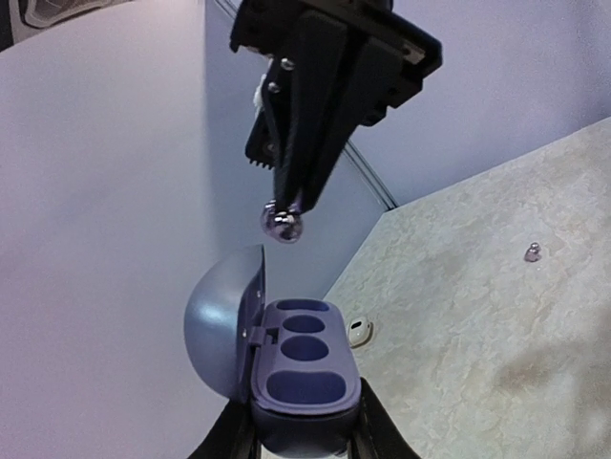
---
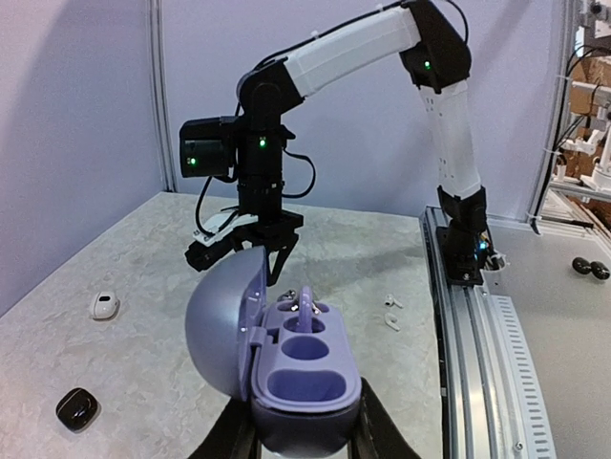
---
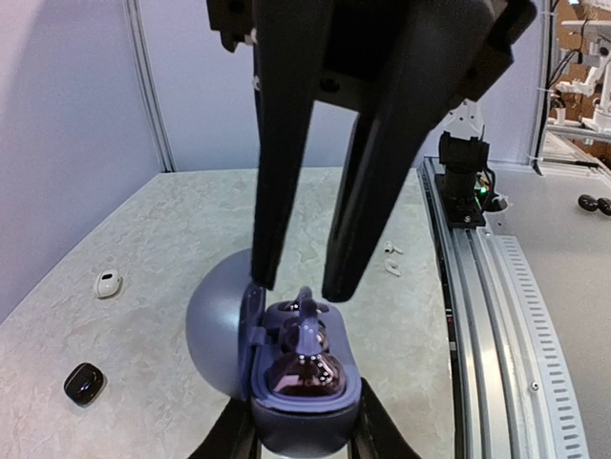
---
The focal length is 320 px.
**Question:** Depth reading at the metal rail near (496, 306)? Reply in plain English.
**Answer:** It's roughly 35.2 cm from the lens.

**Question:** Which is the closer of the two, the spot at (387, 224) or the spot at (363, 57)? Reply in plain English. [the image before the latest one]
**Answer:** The spot at (363, 57), it seems.

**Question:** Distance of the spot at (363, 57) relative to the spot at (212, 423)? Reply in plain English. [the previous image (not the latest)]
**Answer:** I get 45.1 cm.

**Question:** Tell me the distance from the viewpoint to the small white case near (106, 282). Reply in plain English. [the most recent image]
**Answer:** Roughly 44.5 cm.

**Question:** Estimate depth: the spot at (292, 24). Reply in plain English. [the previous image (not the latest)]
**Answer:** Estimated at 65.4 cm.

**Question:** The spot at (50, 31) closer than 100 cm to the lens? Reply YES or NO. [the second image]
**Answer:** YES

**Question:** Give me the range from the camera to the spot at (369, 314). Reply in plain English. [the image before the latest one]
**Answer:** 45.9 cm.

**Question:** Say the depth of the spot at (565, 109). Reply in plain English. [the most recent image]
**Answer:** Depth: 89.3 cm.

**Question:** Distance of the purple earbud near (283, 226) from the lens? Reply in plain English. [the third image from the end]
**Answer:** 12.7 cm.

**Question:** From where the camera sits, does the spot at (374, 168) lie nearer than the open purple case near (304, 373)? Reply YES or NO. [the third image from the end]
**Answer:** NO

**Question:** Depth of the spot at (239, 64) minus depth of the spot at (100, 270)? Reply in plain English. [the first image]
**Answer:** Just about 30.5 cm.

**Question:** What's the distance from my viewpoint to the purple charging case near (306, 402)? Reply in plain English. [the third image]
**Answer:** I'd estimate 6.2 cm.

